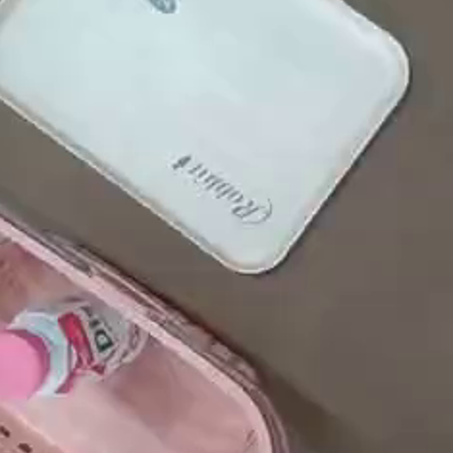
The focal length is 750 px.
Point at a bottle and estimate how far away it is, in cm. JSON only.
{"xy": [70, 342], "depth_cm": 45.4}
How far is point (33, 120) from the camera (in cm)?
61.3
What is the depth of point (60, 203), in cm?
61.4
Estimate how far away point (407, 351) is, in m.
0.599
